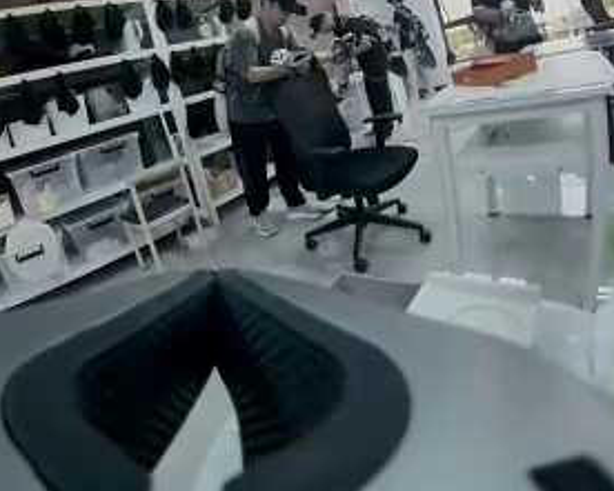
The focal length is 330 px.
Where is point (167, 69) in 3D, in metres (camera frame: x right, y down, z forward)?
(-0.953, -1.187, 1.962)

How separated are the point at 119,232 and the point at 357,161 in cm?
155.0

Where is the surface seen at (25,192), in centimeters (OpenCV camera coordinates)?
(-158.9, -17.6, 151.1)

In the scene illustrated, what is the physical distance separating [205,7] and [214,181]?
1539 millimetres

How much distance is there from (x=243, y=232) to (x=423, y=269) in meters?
1.254

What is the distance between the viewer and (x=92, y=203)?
1.942 m

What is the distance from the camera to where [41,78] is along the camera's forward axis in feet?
4.561

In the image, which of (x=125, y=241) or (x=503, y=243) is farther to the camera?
(x=125, y=241)

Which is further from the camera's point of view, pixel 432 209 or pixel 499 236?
pixel 432 209

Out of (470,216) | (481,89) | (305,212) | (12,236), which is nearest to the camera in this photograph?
(481,89)

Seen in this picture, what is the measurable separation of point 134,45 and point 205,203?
4.337ft

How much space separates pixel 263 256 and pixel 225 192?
2.758 feet

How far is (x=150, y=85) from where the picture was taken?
1.957m

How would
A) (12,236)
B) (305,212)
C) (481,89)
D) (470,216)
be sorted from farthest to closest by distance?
1. (305,212)
2. (470,216)
3. (12,236)
4. (481,89)

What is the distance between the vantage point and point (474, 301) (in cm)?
40.4

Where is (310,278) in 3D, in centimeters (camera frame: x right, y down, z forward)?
(1.8, 17.1, 184.0)

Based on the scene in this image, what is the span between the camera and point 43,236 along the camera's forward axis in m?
1.574

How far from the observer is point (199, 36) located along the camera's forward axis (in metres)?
2.252

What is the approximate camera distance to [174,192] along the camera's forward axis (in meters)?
2.243

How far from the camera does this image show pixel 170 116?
2.172 m

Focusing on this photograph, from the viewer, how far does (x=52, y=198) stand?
64.87 inches

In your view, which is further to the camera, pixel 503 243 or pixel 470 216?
pixel 470 216

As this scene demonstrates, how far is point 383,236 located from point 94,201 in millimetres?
1765
